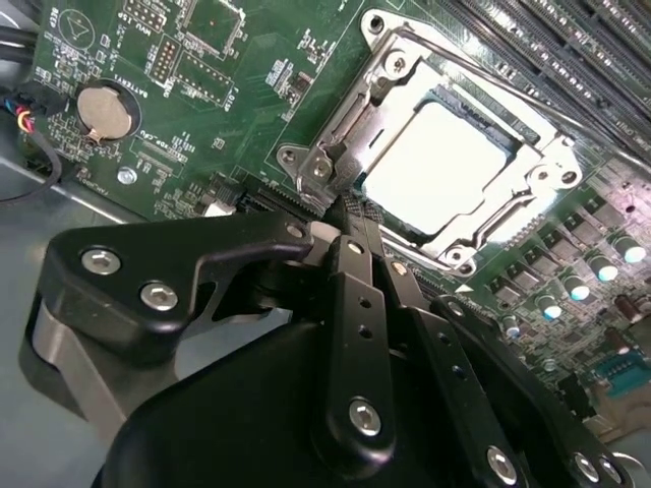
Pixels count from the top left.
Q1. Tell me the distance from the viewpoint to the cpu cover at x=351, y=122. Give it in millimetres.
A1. 144

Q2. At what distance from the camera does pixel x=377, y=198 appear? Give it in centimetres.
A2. 15.8

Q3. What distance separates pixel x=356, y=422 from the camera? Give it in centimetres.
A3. 6.1

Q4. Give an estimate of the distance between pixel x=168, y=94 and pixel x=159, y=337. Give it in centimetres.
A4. 11.3

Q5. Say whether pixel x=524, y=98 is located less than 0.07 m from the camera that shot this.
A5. nope

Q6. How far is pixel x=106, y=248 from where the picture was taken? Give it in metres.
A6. 0.073

